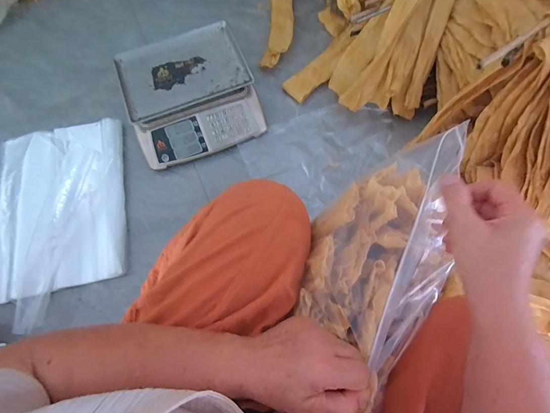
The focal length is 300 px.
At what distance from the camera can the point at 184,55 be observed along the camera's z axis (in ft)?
2.64

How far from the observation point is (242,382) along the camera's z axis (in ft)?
0.89

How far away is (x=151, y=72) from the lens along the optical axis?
0.80 m

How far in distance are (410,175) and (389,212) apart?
0.238 ft

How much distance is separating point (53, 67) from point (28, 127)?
0.686 ft

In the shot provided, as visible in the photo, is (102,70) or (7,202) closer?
(7,202)

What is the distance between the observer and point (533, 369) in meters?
0.22

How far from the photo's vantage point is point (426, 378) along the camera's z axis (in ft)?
0.98

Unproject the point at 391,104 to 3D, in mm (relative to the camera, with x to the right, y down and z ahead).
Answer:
(319, -281, 811)

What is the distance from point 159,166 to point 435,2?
32.28 inches

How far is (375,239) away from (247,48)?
0.90 m

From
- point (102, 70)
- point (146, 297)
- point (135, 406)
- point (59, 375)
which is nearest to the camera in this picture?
point (135, 406)

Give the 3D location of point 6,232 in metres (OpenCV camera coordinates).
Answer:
(-0.689, 0.066, 0.764)

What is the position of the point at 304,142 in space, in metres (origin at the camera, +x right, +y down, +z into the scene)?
(0.085, -0.183, 0.841)

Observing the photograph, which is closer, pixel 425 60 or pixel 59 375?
pixel 59 375

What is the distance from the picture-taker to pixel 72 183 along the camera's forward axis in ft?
2.41

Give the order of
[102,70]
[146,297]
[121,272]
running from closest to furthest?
[146,297]
[121,272]
[102,70]

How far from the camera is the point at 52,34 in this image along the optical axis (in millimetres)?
961

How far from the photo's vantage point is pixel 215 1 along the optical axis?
105.4cm

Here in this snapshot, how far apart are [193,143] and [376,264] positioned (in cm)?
60.3

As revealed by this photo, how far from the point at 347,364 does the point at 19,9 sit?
1.49m

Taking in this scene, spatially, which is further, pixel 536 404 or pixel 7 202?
pixel 7 202

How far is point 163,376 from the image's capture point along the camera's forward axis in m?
0.27
